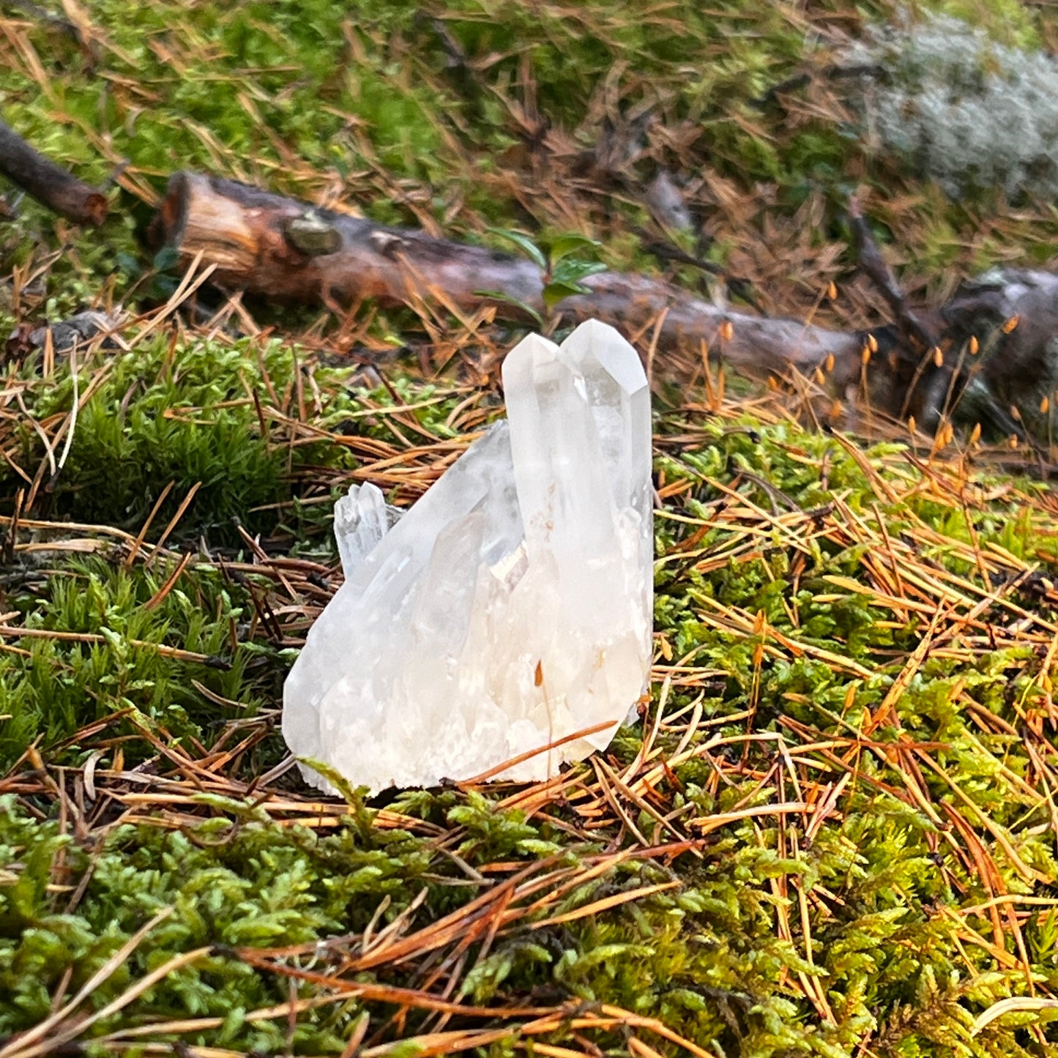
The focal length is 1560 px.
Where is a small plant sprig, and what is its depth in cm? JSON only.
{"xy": [553, 268], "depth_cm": 53.2}
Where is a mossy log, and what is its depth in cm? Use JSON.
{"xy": [451, 273], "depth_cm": 57.2}
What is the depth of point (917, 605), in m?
0.40
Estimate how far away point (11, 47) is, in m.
0.60
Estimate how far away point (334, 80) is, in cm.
65.9
